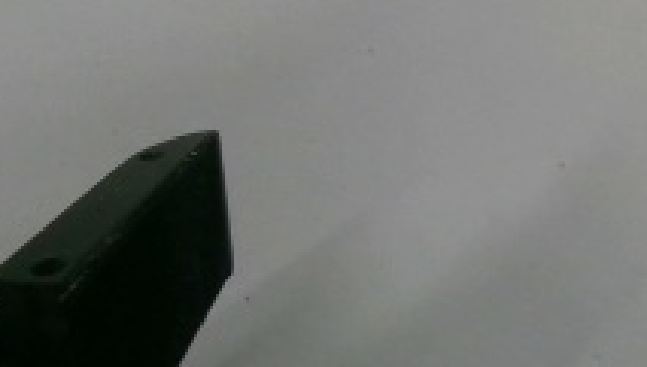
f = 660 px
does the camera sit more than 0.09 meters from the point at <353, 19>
yes
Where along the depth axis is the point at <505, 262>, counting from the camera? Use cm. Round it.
13 centimeters from the camera.
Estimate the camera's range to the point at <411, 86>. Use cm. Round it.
About 15 centimeters from the camera.
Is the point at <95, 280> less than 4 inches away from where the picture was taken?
yes
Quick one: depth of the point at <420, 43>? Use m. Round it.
Its depth is about 0.15 meters.
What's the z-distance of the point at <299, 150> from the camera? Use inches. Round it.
6 inches or so.
